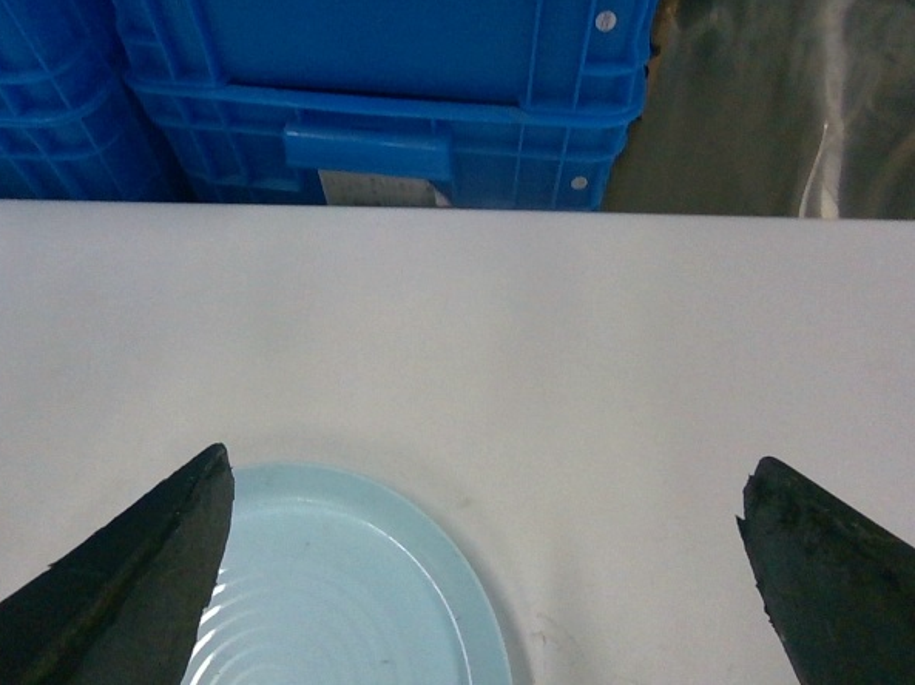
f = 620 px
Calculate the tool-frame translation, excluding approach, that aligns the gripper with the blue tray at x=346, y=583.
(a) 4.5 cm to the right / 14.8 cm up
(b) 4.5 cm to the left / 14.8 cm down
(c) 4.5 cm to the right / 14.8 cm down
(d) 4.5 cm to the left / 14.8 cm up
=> (b) 4.5 cm to the left / 14.8 cm down
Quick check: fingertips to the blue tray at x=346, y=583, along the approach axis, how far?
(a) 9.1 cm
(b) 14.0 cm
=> (a) 9.1 cm
